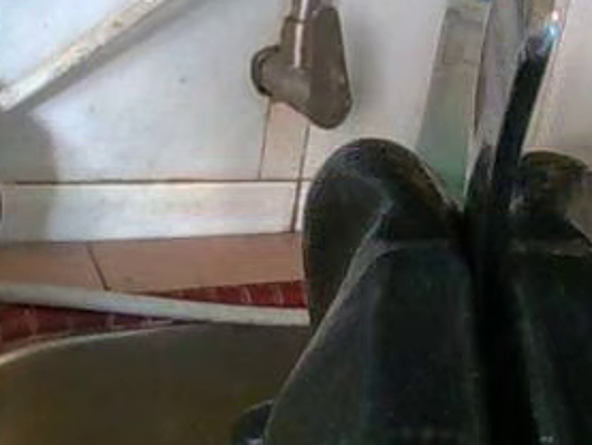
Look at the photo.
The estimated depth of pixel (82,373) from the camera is 446 mm.
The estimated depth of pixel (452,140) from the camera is 541 mm.
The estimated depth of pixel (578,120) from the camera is 644 mm.
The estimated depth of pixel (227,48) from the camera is 505 mm.
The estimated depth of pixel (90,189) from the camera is 508 mm.
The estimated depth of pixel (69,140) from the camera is 491 mm.
